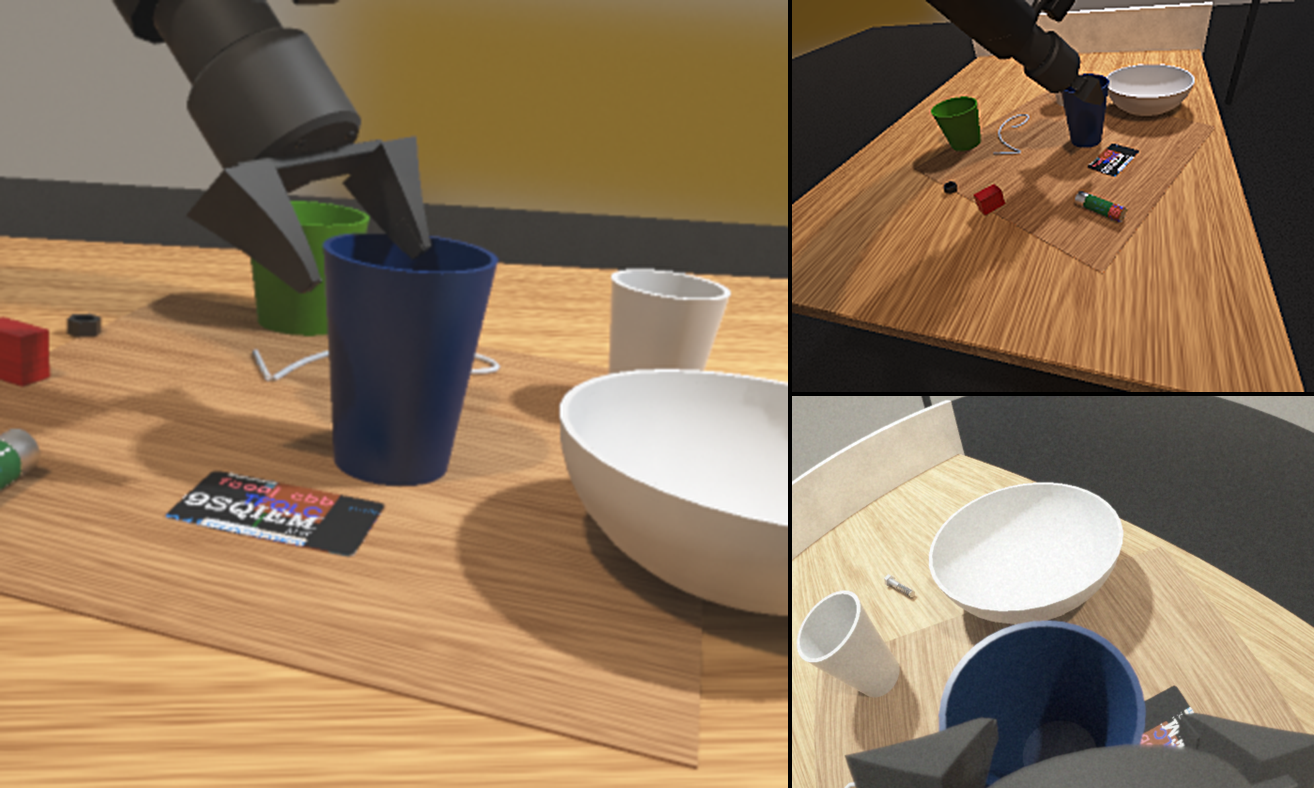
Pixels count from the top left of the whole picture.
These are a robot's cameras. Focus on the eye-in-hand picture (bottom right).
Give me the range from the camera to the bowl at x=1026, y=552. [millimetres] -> Its depth is about 328 millimetres.
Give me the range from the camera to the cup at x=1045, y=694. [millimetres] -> Its depth is about 179 millimetres.
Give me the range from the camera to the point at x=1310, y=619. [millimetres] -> Its depth is about 934 millimetres.
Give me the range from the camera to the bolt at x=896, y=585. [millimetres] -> Its depth is about 311 millimetres.
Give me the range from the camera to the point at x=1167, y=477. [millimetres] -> Its depth is about 1676 millimetres.
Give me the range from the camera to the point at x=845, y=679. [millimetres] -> Its depth is about 194 millimetres.
